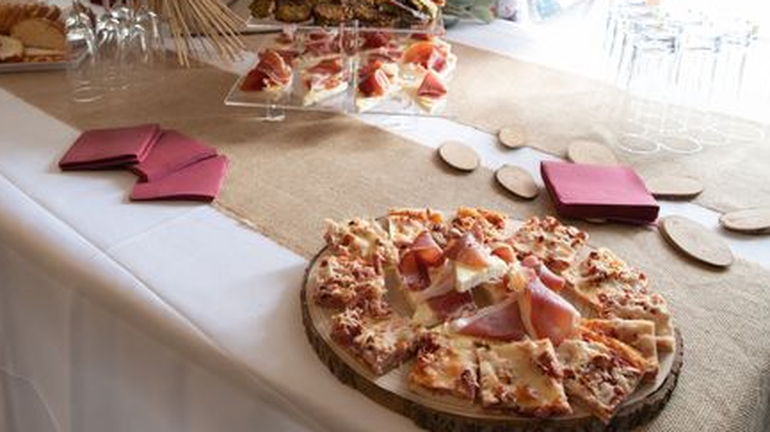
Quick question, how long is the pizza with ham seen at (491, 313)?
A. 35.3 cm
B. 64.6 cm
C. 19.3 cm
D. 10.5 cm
A
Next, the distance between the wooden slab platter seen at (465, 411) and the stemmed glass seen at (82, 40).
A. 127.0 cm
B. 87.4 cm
B
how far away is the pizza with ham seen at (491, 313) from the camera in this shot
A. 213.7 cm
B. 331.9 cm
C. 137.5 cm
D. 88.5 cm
D
